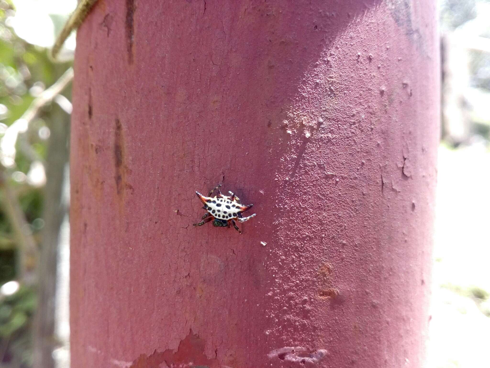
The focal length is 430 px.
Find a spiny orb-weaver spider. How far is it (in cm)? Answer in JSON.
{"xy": [223, 209], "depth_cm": 8.2}
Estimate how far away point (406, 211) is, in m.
0.090
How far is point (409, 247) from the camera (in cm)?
9.1
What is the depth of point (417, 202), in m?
0.092
